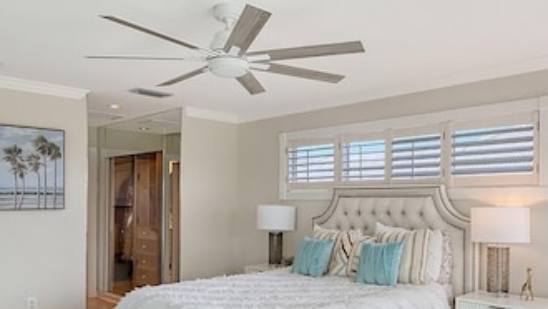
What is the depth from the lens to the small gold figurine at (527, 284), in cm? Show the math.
Opposite edges: (526, 268), (528, 300)
Actual size across the view ~ 24.0 cm
Size in the image = sqrt((528 - 526)**2 + (300 - 268)**2) = 32 px
Focal length ~ 490 px
Depth = focal length * actual size / size in the image = 490 * 24.0 / 32 = 367.5 cm
